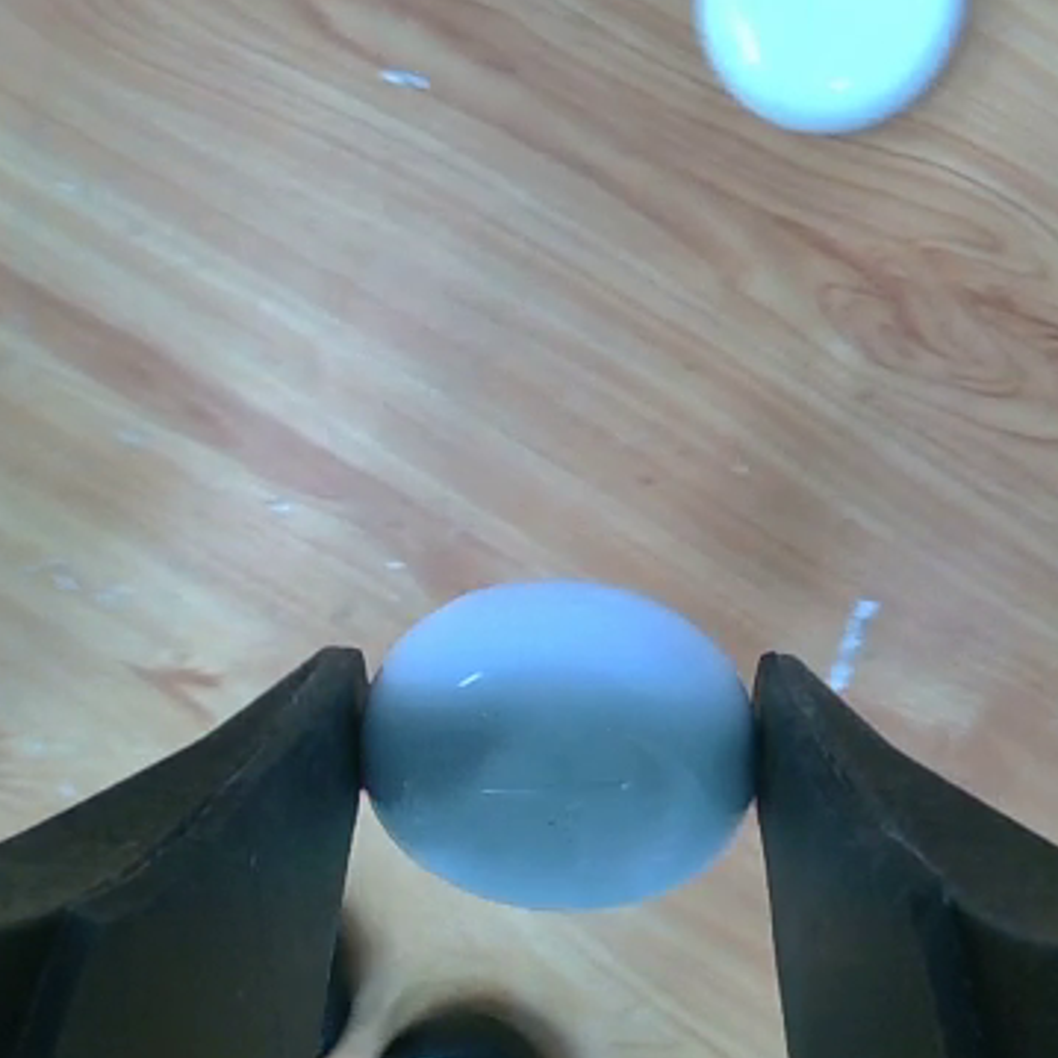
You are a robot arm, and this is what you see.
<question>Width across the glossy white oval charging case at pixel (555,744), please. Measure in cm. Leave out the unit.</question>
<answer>4.4</answer>
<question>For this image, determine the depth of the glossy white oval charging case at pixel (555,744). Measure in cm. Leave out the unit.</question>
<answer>12.5</answer>
